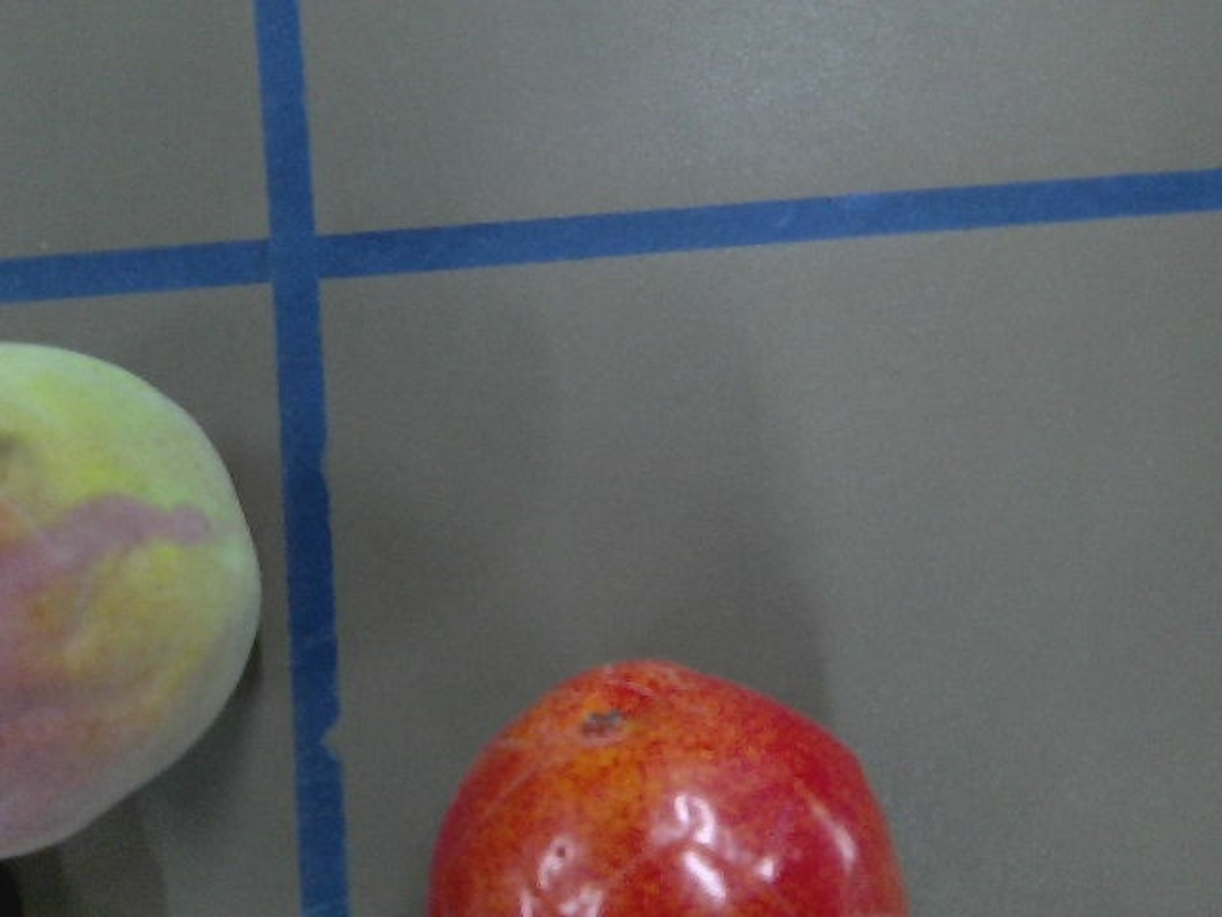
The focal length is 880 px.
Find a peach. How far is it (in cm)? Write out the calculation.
Pixel: (128, 568)
Edges: (129, 375), (129, 791)
Size in the image = 791 - 375 = 416 px
Real size ≈ 6.8 cm
Depth = focal length · real size / size in the image = 880 · 6.8 / 416 = 14.4 cm
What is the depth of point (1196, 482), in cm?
19.5
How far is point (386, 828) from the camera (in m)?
0.182
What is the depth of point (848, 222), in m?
0.198
